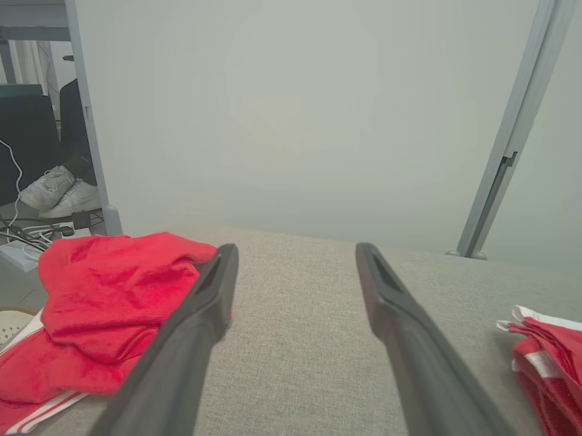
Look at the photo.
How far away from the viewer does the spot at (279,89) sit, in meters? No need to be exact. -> about 0.68 m
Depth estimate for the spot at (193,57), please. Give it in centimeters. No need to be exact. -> about 68 cm
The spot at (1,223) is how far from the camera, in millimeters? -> about 1246 mm
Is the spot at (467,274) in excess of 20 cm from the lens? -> yes
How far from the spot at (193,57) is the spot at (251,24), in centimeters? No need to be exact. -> about 15 cm
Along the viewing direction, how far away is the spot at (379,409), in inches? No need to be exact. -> about 8 in
